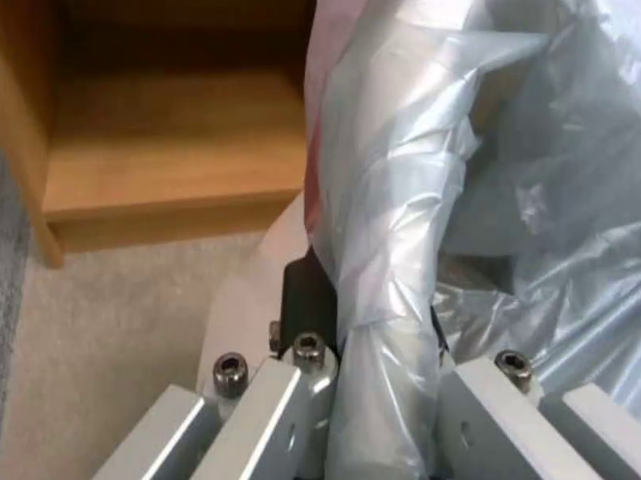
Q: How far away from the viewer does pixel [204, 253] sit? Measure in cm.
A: I'd say 48.7 centimetres.
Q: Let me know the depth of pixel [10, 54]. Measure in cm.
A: The depth is 33.8 centimetres.
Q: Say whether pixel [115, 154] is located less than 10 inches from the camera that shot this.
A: No.
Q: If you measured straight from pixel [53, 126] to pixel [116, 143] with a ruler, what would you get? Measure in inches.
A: approx 2.9 inches
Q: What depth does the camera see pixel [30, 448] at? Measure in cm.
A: Roughly 34.7 centimetres from the viewpoint.
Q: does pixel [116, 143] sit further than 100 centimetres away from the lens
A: No.
